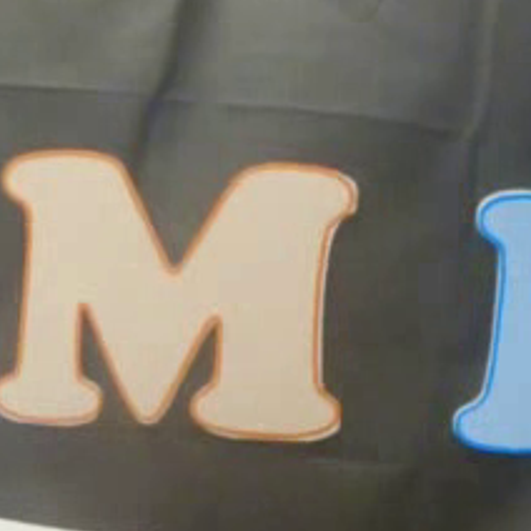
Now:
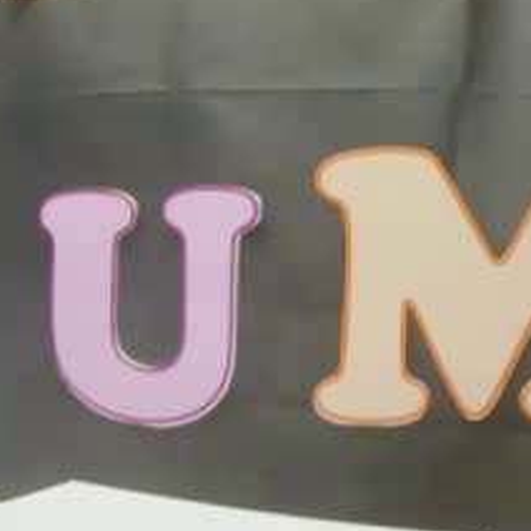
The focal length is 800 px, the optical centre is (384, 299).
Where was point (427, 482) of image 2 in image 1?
[97, 483]
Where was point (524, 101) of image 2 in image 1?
[218, 111]
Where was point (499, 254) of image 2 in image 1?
[174, 262]
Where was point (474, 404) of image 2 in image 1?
[146, 409]
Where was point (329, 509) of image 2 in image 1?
[3, 506]
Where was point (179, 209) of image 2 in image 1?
out of view
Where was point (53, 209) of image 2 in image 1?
out of view
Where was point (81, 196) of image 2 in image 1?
out of view
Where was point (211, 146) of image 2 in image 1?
out of view
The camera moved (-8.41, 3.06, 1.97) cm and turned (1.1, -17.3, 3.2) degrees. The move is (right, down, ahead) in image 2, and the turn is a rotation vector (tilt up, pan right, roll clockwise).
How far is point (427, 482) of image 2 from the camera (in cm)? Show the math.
In image 1: (97, 483)
Lens distortion: too large to triangulate
Depth ≈ 78.5 cm
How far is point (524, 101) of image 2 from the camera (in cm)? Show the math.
In image 1: (218, 111)
Lens distortion: too large to triangulate
Depth ≈ 77.9 cm
